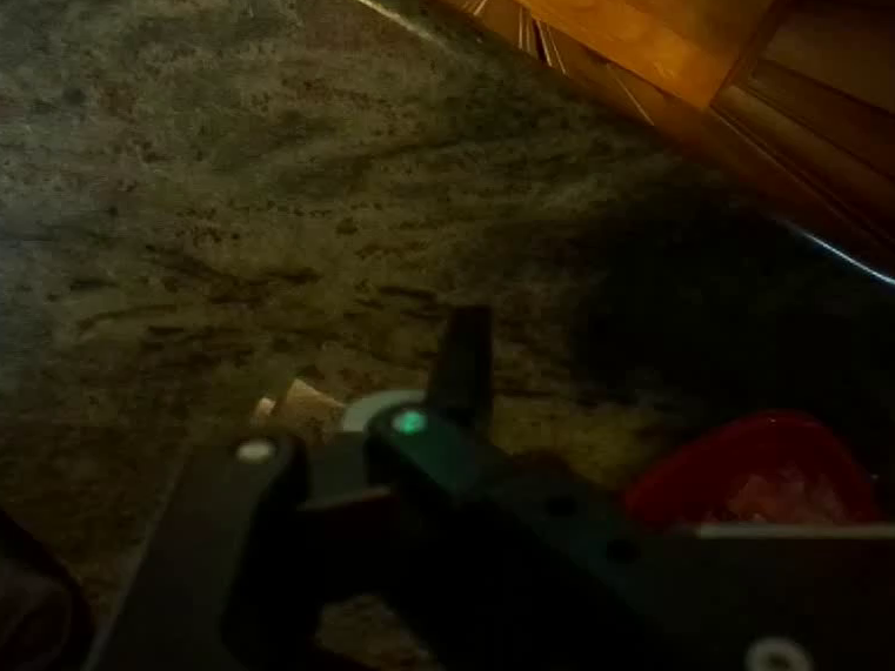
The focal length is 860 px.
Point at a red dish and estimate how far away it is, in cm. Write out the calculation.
Pixel: (768, 471)
Endpoints: (645, 470), (862, 466)
Size in pixels = √((862 - 645)² + (470 - 466)²) = 217 px
Physical size ≈ 13.3 cm
Distance from the camera = focal length × physical size / size in pixels = 860 × 13.3 / 217 = 52.7 cm
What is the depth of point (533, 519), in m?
0.088
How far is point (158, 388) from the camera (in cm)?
50.6
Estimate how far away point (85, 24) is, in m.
0.438
